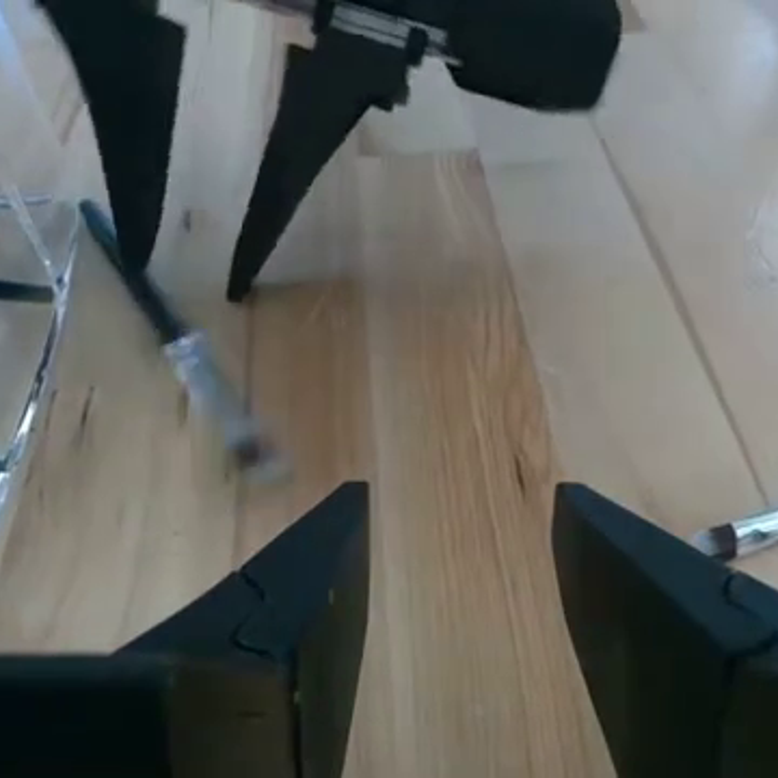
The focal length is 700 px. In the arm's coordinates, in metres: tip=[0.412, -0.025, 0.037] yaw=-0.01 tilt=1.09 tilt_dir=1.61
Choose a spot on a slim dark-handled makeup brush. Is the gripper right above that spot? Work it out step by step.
Slim dark-handled makeup brush: pixel (746, 537)
Spot straight below the gripper: (474, 634)
Offset right in the picture ≈ 0.061 m
Offset up in the picture ≈ 0.020 m
Picture right, in the arm's axes = (cos(yaw), sin(yaw)) = (cos(-0.01), sin(-0.01)) = (1.000, -0.010)
Picture up, in the arm's axes = (-sin(yaw), cos(yaw)) = (0.010, 1.000)
Move = offset right × picture right + offset up × picture up = 0.061 × (1.000, -0.010) + 0.020 × (0.010, 1.000) = (0.061, 0.019) m
Target = tip + move = (0.412, -0.025) + (0.061, 0.019) = (0.473, -0.006) m
Distance to move = √(0.061² + 0.019²) = 0.064 m
Lined up (within 0.02 m)? 0.064 ≥ 0.02, so no
